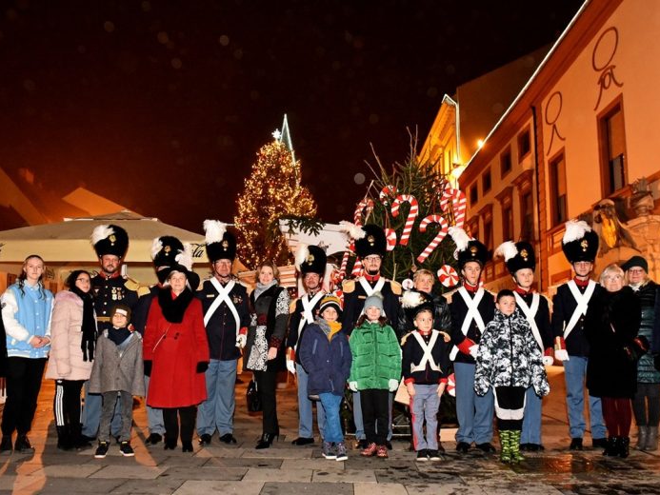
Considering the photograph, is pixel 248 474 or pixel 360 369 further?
pixel 360 369

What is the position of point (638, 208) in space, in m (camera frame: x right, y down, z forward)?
(6.34, -0.79, 13.18)

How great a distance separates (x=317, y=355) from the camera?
6.45m

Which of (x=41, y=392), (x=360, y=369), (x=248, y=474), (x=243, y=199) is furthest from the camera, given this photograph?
(x=243, y=199)

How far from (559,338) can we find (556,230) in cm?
1413

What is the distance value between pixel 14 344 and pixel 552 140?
57.8 ft

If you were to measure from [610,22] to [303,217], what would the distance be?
1120cm

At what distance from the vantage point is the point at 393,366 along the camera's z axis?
6.35 meters

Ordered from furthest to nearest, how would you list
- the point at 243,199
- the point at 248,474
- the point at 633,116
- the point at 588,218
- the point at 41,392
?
the point at 243,199 > the point at 588,218 > the point at 633,116 > the point at 41,392 > the point at 248,474

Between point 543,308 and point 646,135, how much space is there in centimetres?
869

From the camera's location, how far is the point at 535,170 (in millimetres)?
21786

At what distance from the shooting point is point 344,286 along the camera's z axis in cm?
709

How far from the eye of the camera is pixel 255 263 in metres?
32.7

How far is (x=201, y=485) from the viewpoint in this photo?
4.97 metres

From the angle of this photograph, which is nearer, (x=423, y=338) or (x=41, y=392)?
(x=423, y=338)

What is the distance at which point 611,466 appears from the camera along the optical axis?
5.70 m

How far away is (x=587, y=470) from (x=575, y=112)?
14586mm

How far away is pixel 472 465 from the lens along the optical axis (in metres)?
5.84

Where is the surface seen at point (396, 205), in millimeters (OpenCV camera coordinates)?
(811, -515, 7794)

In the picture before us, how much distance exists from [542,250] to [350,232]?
51.4 ft

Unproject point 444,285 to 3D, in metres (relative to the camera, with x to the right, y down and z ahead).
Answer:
(1.33, 0.44, 7.48)

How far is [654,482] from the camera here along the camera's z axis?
201 inches

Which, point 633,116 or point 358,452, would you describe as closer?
point 358,452
